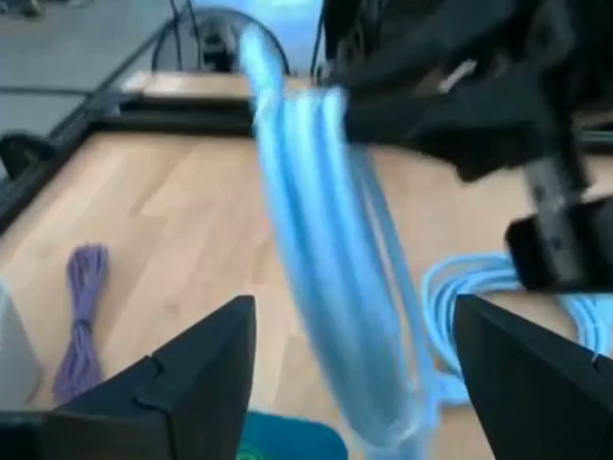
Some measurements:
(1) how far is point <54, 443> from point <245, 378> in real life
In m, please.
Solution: About 0.059 meters apart.
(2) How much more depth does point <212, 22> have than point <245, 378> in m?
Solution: It's 1.723 meters farther away.
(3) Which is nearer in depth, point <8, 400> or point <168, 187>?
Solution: Point <8, 400> is closer.
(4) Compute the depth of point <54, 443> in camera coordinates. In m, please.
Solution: Its depth is about 0.037 meters.
